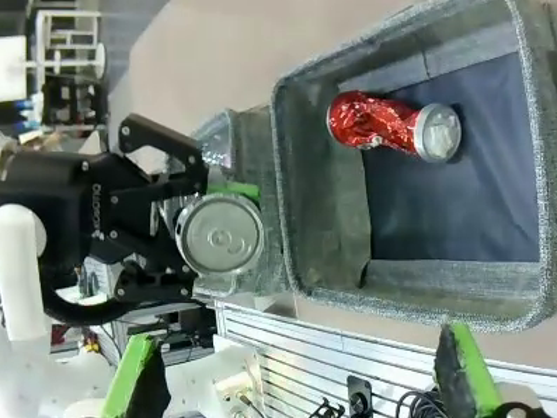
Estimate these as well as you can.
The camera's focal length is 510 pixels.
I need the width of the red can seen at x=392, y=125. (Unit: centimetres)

Approximately 4.1 cm.

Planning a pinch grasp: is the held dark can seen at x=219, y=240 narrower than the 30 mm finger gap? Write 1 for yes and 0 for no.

0

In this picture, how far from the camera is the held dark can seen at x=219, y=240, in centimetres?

Estimated at 33.7 cm.

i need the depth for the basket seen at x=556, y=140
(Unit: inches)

11.2 in.

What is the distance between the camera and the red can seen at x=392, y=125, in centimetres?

That's 41.7 cm.

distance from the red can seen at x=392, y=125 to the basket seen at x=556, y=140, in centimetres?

~15.7 cm

